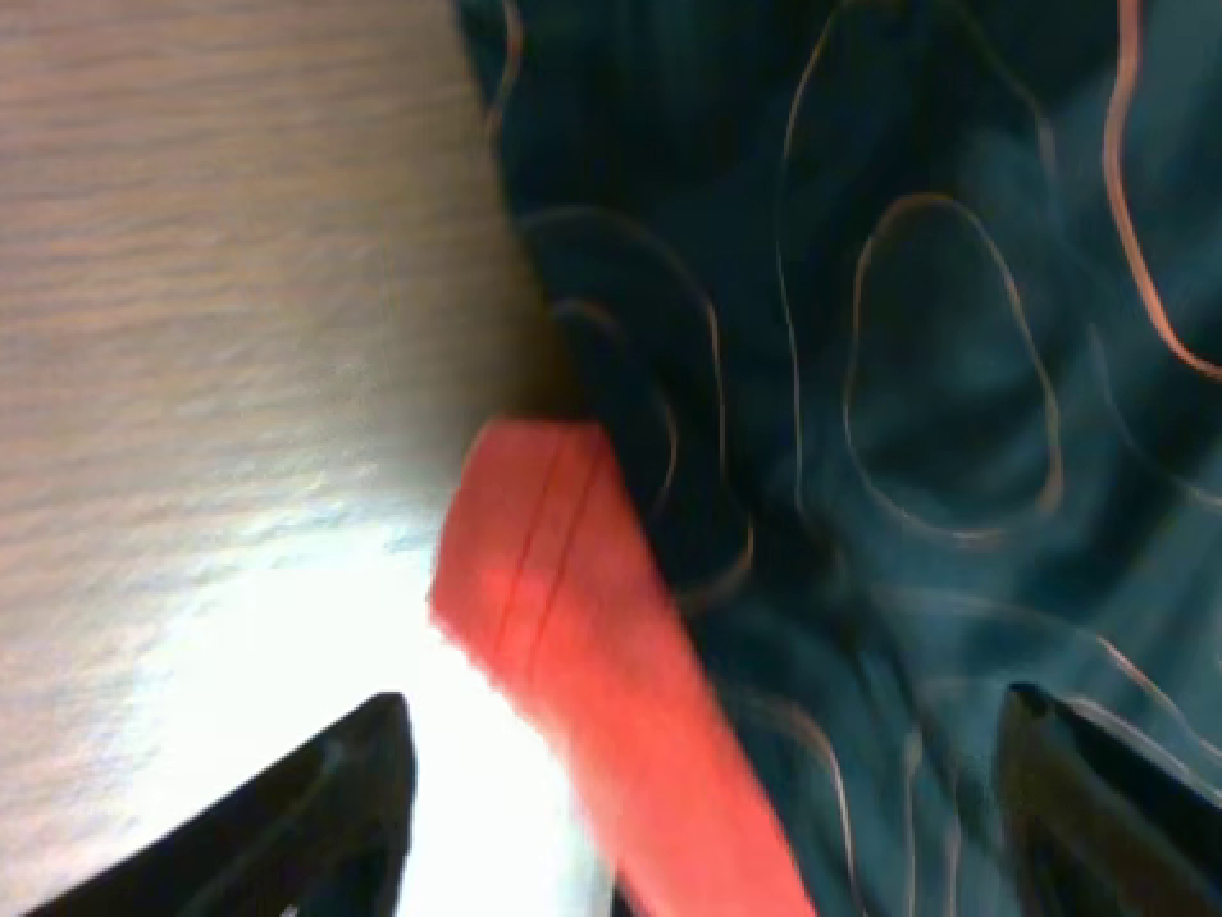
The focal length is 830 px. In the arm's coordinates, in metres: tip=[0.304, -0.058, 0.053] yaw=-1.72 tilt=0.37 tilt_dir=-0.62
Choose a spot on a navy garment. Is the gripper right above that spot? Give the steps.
Navy garment: pixel (1033, 275)
Spot straight below the gripper: (663, 665)
Gap right in the picture ≈ 0.066 m
Gap up in the picture ≈ 0.060 m
Picture right, in the arm's axes = (cos(yaw), sin(yaw)) = (cos(-1.72), sin(-1.72)) = (-0.149, -0.989)
Picture up, in the arm's axes = (-sin(yaw), cos(yaw)) = (0.989, -0.149)
Move = gap right * picture right + gap up * picture up = 0.066 * (-0.149, -0.989) + 0.060 * (0.989, -0.149) = (0.050, -0.074) m
Goal = tip + move = (0.304, -0.058) + (0.050, -0.074) = (0.354, -0.132) m
Distance to move = sqrt(0.050^2 + (-0.074)^2) = 0.089 m
Lined up (within 0.02 m)? 0.089 >= 0.02, so no
